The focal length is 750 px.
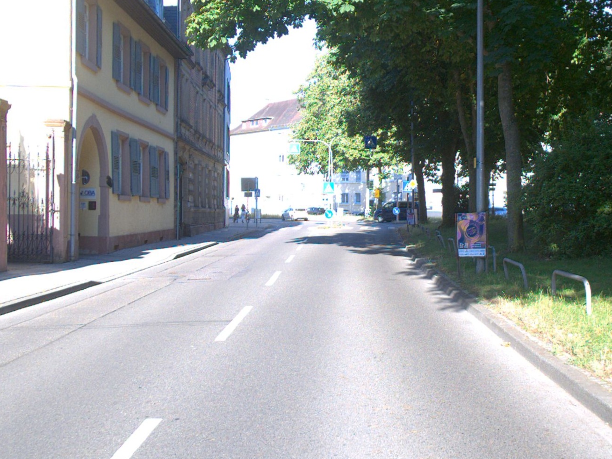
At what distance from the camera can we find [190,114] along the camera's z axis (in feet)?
123

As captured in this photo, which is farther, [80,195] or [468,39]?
[80,195]

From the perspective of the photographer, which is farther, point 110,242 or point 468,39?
point 110,242

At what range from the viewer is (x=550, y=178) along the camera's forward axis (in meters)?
16.7

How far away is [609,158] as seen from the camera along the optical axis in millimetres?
16095

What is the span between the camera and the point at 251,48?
844 inches

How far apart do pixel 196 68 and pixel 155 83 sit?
32.6 feet

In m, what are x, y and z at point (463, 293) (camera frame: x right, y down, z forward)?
(2.57, 0.99, 12.22)

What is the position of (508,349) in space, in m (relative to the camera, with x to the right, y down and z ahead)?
(2.19, 1.24, 8.04)

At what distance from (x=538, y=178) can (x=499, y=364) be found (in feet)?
35.5

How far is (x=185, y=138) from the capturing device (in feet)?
113

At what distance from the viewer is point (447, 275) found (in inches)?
611

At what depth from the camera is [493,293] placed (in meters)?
11.7

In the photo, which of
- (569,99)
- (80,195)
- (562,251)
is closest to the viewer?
(562,251)

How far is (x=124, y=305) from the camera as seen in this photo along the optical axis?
38.9ft

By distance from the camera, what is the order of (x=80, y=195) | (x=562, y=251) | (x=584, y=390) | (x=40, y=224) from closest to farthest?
(x=584, y=390), (x=562, y=251), (x=40, y=224), (x=80, y=195)

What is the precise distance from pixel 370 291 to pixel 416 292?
2.74 feet

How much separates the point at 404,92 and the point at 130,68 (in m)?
18.3

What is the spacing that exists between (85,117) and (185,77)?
14.8 metres

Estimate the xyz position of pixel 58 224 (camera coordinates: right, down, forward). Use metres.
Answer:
(-6.34, -0.13, 19.90)

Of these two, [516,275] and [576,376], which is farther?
[516,275]

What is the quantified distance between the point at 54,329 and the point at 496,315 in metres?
5.64

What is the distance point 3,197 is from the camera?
53.9ft
